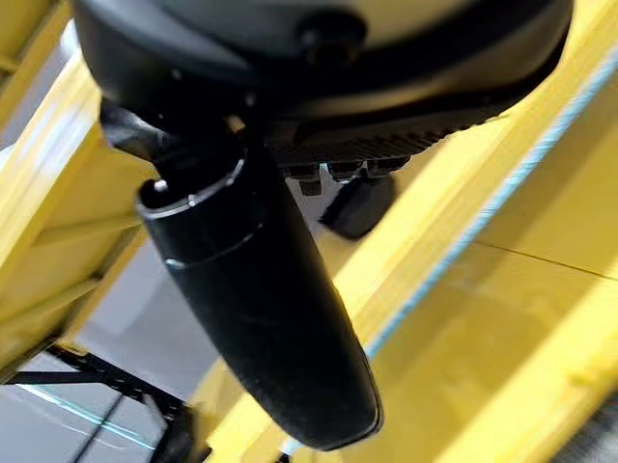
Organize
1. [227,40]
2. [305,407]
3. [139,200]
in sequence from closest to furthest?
[227,40], [139,200], [305,407]

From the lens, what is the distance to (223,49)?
0.157 feet

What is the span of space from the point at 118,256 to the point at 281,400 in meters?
0.796

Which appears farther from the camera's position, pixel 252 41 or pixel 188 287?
pixel 188 287

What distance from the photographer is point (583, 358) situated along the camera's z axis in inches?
16.65

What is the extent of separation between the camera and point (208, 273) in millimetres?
70

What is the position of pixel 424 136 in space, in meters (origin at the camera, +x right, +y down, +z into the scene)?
(0.029, -0.026, 0.072)

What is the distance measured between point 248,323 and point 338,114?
55 millimetres

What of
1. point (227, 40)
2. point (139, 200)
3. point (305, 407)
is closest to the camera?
point (227, 40)

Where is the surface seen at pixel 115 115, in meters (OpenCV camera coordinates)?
(-0.041, -0.026, 0.062)

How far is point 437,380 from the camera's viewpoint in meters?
0.609

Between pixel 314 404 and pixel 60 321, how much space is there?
2.954ft

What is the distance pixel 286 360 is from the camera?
0.081m

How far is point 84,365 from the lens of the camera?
0.748 m

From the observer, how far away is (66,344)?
2.450ft

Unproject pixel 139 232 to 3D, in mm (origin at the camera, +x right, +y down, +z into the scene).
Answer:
(-421, -17, 725)

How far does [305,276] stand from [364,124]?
0.040 m

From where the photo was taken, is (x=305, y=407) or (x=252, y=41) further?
(x=305, y=407)

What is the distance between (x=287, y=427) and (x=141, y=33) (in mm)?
105

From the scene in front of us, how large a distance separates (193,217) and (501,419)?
23.75 inches

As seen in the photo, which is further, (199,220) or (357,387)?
(357,387)

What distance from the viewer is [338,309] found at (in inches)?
3.36

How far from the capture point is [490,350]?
55.3 cm
